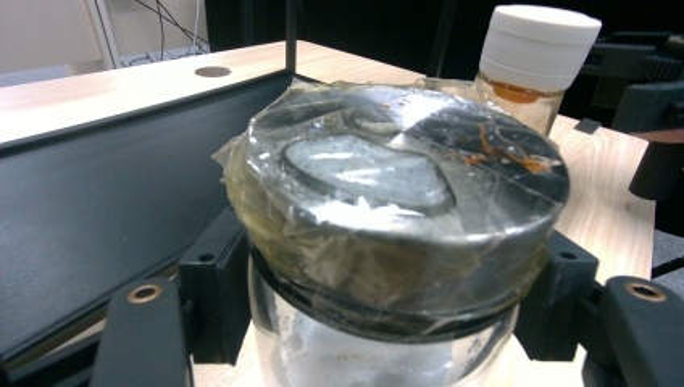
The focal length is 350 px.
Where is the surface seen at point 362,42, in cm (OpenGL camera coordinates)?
(6.3, 48.4, -111.6)

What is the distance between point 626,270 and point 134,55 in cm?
183.0

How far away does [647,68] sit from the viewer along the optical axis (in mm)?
226

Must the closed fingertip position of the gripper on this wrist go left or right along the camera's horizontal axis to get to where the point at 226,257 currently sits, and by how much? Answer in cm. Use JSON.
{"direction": "left", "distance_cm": 3.3}

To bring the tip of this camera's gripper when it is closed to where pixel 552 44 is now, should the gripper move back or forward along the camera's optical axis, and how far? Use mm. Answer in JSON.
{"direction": "forward", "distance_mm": 63}

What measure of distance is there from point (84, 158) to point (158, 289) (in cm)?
25.5

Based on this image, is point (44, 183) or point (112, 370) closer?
point (112, 370)

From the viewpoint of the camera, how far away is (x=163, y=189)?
238 millimetres

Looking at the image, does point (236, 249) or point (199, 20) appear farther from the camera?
point (199, 20)

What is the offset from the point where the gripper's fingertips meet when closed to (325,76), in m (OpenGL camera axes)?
(-0.034, 0.172, -0.376)

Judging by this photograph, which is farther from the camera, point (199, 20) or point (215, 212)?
point (199, 20)

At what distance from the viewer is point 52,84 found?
1.321 ft

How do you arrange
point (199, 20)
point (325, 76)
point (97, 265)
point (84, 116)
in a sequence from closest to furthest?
point (97, 265) → point (84, 116) → point (325, 76) → point (199, 20)

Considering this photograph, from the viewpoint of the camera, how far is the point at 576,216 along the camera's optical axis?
0.266 m

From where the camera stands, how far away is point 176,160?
0.269m

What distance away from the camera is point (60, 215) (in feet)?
0.685

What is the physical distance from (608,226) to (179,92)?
1.465ft

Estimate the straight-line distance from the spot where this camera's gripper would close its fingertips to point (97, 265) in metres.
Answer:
0.156

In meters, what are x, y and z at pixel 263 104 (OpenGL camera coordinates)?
(-0.082, 0.095, -0.368)

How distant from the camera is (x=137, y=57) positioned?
154.5cm

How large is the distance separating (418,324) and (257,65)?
0.537 m

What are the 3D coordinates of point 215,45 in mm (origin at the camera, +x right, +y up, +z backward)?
(-582, 680, -1600)

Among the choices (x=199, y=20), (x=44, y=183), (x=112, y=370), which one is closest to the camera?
(x=112, y=370)

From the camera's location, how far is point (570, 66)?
0.185 meters

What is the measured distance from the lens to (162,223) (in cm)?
21.2

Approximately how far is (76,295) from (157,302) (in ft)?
0.465

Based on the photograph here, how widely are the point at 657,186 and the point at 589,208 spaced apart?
0.160ft
